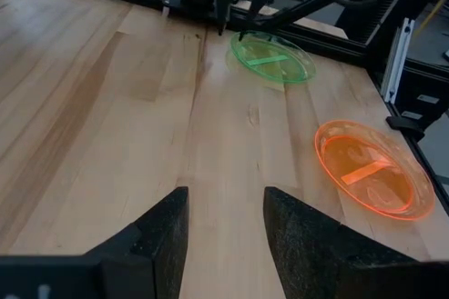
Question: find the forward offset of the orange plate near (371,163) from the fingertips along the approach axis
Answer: 27cm

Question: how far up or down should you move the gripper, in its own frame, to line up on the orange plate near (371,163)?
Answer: down: 9cm

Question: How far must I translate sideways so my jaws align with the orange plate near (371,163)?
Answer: right: 21cm

